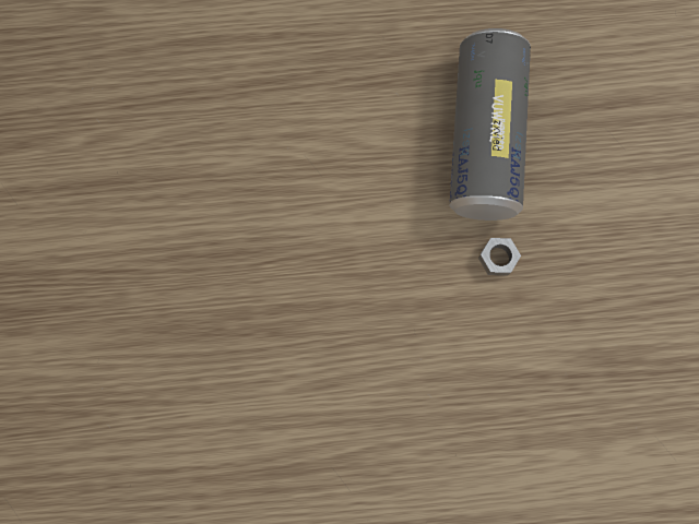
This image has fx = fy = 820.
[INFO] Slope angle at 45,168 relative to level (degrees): 0
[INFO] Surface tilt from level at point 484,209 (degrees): 89
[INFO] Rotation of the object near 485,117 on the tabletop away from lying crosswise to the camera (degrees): 85
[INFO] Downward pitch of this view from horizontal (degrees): 79
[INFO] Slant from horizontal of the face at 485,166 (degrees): 12
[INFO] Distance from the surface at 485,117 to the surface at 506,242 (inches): 4
